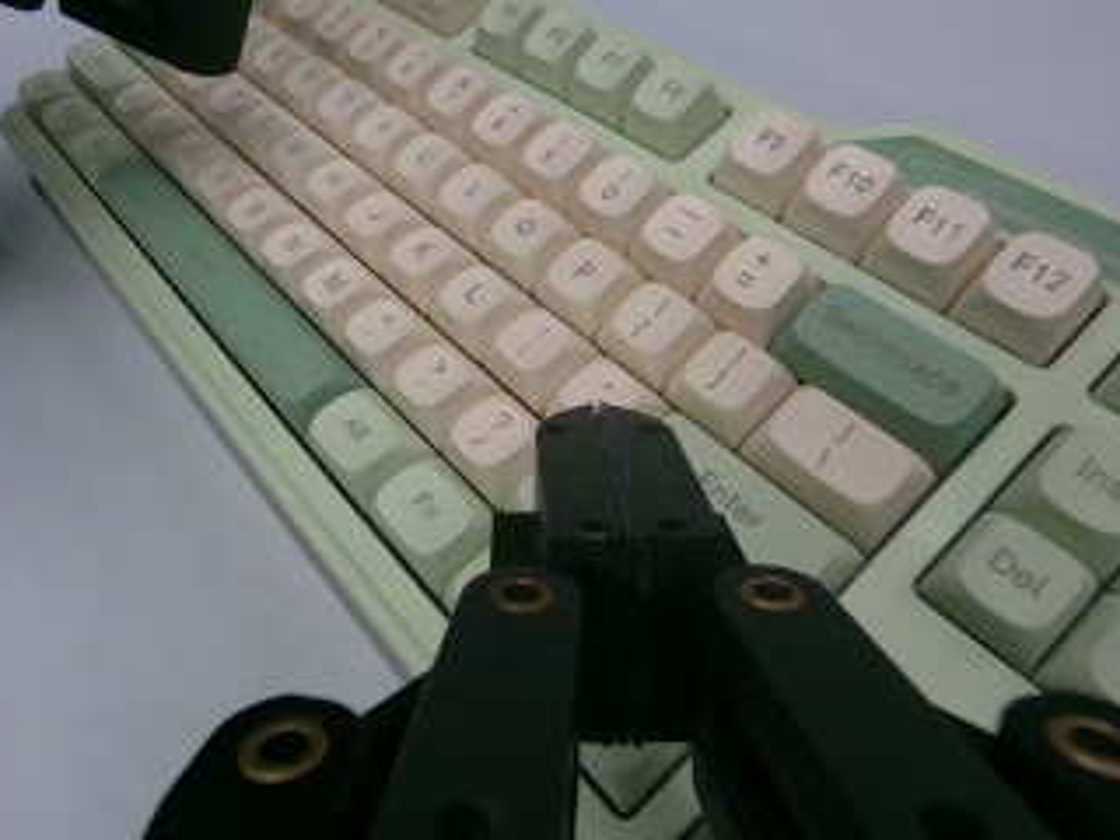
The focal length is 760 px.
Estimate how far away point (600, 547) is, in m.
0.074
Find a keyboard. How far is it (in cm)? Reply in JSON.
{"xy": [453, 229], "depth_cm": 17.6}
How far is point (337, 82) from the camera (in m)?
0.210
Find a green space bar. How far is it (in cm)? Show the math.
Pixel: (288, 358)
Opposite edges: (195, 311), (251, 263)
Size in the image = √((251 - 195)² + (311 - 263)²) = 74 px
Physical size ≈ 1.7 cm
Distance = focal length × physical size / size in the image = 760 × 1.7 / 74 = 17.5 cm
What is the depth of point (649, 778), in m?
0.109
